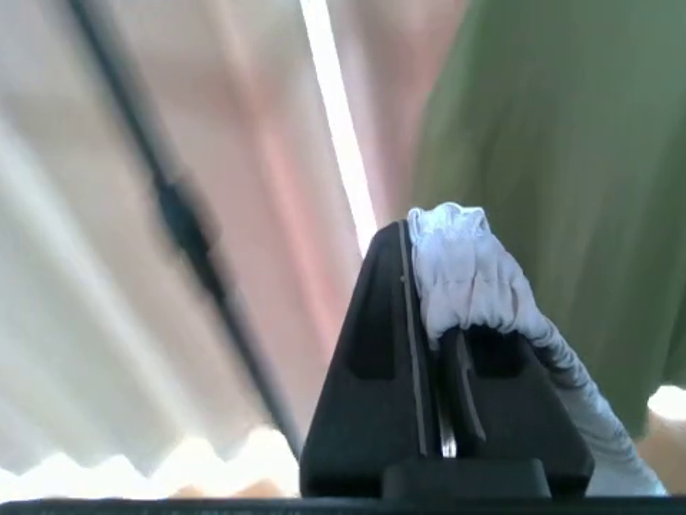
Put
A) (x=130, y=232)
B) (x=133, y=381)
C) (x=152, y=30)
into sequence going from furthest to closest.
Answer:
1. (x=133, y=381)
2. (x=130, y=232)
3. (x=152, y=30)

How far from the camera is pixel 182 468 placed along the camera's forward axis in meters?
1.134

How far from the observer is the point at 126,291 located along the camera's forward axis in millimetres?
840

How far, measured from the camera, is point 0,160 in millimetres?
708

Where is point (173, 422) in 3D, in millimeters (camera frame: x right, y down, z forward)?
(-387, 378, 1080)

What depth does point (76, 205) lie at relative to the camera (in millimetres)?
732

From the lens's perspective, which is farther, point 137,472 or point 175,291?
point 137,472

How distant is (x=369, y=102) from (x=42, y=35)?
16.01 inches

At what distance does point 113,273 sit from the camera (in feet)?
2.689

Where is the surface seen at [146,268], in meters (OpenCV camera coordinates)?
(-0.328, 0.018, 0.795)

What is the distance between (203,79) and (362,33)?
212 mm

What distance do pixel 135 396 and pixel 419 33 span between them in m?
0.916

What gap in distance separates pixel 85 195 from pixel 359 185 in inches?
16.40

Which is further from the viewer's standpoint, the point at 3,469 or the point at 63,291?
the point at 3,469

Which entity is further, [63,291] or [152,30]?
[63,291]

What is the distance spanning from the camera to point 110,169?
0.690 meters

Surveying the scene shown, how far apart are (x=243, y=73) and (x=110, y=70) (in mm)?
320

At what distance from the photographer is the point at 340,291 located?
776 millimetres

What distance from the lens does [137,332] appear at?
0.916 meters

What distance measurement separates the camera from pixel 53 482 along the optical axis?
3.759 ft

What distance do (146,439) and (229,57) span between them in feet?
3.062

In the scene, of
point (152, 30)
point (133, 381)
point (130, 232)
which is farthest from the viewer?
point (133, 381)

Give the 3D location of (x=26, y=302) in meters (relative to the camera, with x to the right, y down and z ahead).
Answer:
(-0.571, 0.082, 0.870)
